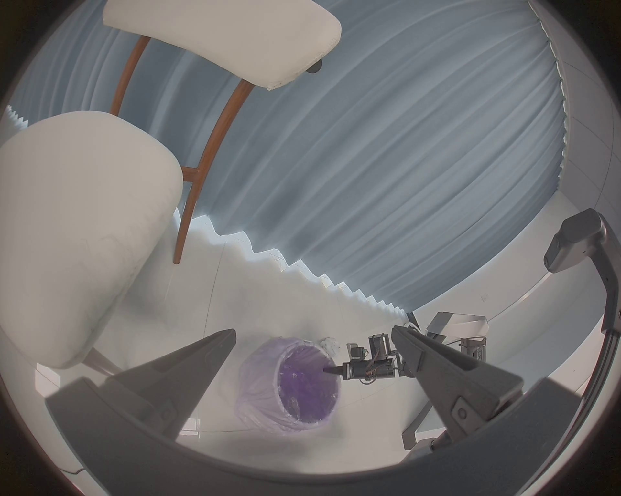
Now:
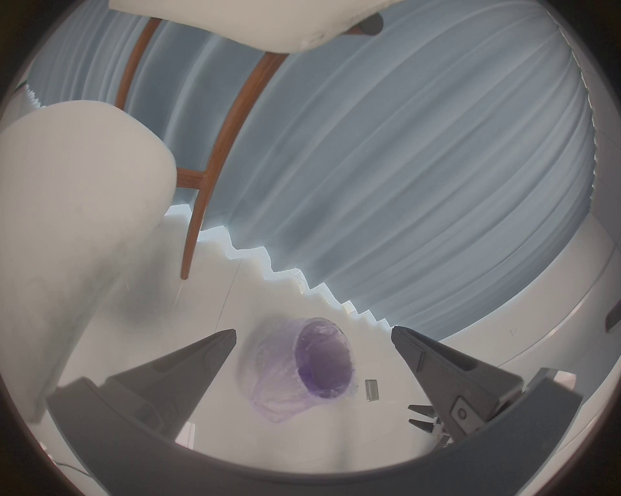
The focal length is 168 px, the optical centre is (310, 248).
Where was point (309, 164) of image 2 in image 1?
[279, 155]
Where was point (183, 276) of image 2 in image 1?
[176, 261]
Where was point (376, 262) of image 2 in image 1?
[344, 237]
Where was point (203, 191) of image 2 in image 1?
[196, 184]
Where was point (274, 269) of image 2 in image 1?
[254, 251]
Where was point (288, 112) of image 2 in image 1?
[260, 111]
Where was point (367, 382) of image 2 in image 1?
[348, 345]
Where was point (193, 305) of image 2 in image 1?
[187, 287]
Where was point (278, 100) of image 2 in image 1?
[250, 102]
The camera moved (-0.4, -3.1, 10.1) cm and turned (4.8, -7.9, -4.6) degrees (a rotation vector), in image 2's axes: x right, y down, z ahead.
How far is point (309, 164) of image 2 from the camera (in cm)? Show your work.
In image 1: (279, 155)
Lens distortion: too large to triangulate
Depth by eye ≈ 45.1 cm
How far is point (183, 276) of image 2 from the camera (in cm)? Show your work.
In image 1: (176, 261)
Lens distortion: too large to triangulate
Depth by eye ≈ 45.8 cm
